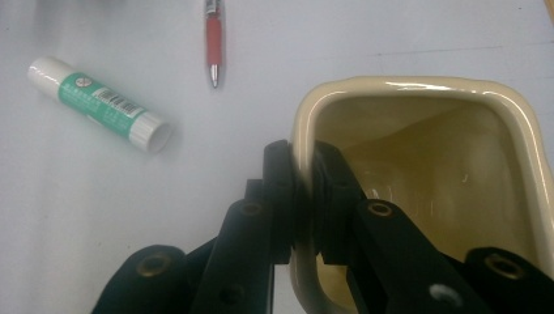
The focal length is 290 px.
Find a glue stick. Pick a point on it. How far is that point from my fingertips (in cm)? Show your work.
Where the fingertips would meet: at (299, 173), depth ≈ 11.2 cm
Glue stick: at (65, 84), depth ≈ 18.3 cm
Ahead = object depth − fingertip depth = 18.3 − 11.2 = 7.1 cm
Right of the fingertips ≈ -14.6 cm
Down from the fingertips ≈ -5.4 cm
Distance = √(ahead² + right² + down²) = √(7.1² + (-14.6)² + (-5.4)²) = 17.1 cm
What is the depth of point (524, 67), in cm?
22.5
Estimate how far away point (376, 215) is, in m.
0.068
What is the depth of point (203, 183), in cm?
19.6
